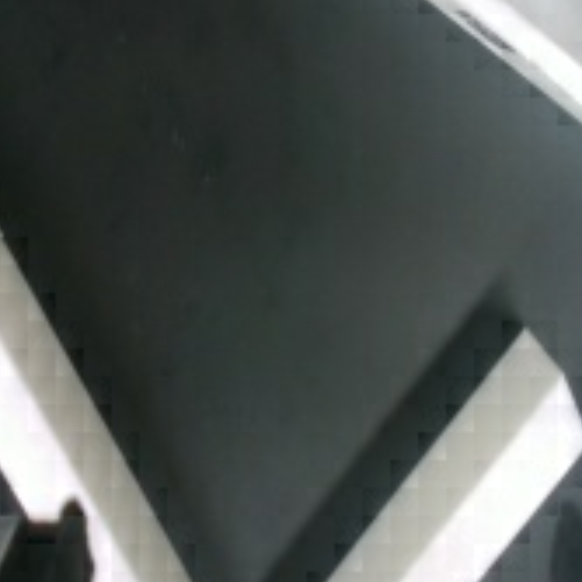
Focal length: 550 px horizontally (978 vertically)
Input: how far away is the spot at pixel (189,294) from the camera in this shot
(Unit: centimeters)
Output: ~22.0 centimeters
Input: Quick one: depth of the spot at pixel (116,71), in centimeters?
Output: ~20.4 centimeters
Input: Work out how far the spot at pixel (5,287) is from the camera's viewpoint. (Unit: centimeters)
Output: ~20.2 centimeters
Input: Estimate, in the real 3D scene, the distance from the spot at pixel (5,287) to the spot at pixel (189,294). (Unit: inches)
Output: ~2.6 inches
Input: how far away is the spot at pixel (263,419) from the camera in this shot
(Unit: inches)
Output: ~9.1 inches
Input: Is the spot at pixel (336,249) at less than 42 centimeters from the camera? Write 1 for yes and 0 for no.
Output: 1
